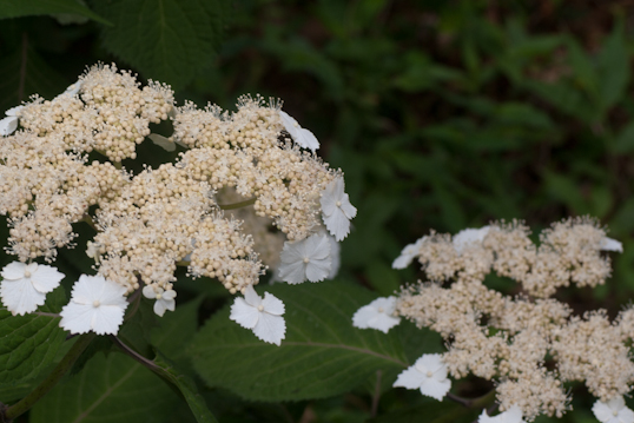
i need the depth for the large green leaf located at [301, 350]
46.3 centimeters

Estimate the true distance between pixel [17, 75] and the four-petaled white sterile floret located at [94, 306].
20.4 centimeters

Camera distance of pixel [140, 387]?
48.8 centimeters

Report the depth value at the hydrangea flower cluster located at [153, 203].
36.6 centimeters

